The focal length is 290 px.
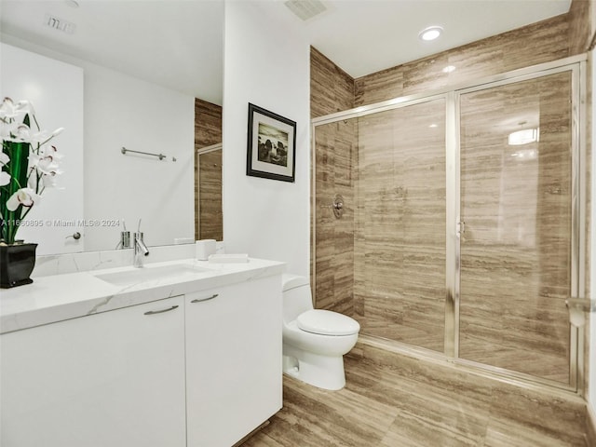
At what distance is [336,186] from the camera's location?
2547 mm

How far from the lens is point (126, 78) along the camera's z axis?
138 centimetres

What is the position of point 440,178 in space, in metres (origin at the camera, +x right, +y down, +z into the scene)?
(1.04, -0.33, 2.11)

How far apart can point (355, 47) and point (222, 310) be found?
2380 millimetres

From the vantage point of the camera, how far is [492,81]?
1.88 m

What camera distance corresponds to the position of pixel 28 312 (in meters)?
0.74

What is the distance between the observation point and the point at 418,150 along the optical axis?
2217 mm

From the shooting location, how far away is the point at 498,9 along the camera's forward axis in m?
2.00

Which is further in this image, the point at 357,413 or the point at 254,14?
the point at 254,14

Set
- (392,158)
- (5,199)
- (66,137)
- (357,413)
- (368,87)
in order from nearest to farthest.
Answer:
(5,199), (66,137), (357,413), (392,158), (368,87)

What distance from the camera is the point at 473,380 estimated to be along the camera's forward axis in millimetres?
1847

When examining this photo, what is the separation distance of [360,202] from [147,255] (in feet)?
5.62

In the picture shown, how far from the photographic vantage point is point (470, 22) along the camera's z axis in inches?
83.7

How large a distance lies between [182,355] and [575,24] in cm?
291

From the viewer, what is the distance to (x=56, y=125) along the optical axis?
1157 mm

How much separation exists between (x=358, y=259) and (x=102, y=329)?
6.52 ft

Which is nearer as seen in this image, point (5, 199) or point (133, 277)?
point (5, 199)

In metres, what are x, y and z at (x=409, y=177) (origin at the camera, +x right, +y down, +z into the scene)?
(0.87, -0.36, 2.26)

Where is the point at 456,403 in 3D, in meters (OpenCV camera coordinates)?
(0.94, 1.07, 1.71)

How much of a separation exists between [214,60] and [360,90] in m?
1.71

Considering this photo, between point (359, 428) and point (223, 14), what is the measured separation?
2.45 m

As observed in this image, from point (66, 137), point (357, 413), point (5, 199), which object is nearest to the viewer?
point (5, 199)

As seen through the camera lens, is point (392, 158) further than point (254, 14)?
Yes
